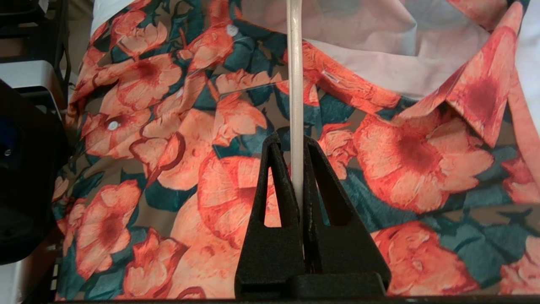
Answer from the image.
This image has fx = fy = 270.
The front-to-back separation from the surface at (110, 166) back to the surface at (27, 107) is 5 centimetres.
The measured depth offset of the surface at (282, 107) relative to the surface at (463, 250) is 10 centimetres.
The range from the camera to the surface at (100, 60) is 39 centimetres.
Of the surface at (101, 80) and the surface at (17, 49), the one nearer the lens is the surface at (101, 80).
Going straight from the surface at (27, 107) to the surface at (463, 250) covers 52 centimetres.
